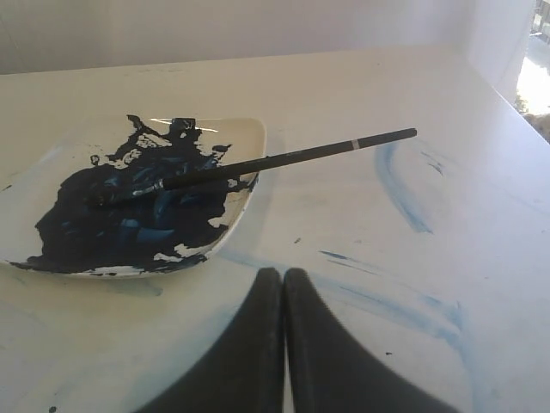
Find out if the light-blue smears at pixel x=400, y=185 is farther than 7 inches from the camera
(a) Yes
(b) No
(a) Yes
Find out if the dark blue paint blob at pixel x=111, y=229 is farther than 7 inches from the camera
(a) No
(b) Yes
(b) Yes
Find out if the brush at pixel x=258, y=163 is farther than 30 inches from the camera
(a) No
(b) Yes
(a) No
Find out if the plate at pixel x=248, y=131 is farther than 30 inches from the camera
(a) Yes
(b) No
(b) No
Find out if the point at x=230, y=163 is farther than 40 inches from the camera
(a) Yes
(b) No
(b) No
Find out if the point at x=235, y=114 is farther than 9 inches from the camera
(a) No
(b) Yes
(b) Yes
